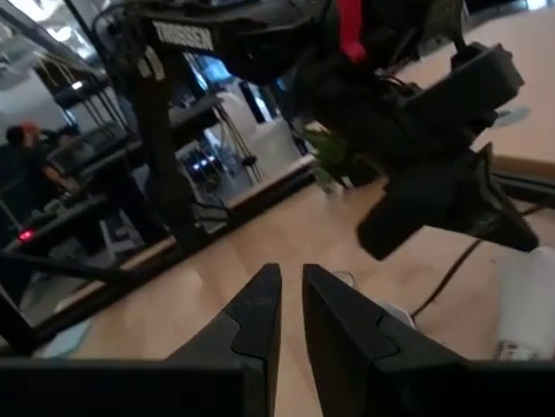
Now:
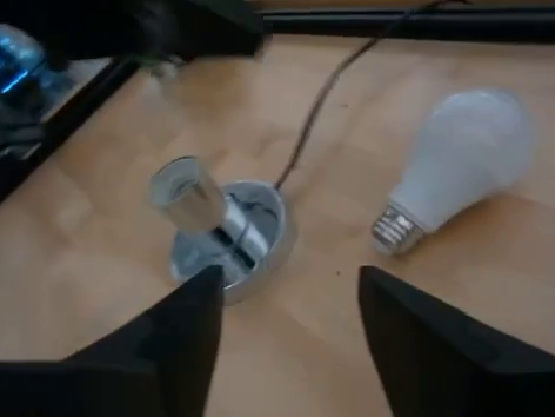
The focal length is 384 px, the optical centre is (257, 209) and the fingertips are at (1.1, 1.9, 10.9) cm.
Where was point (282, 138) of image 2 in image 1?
[425, 272]
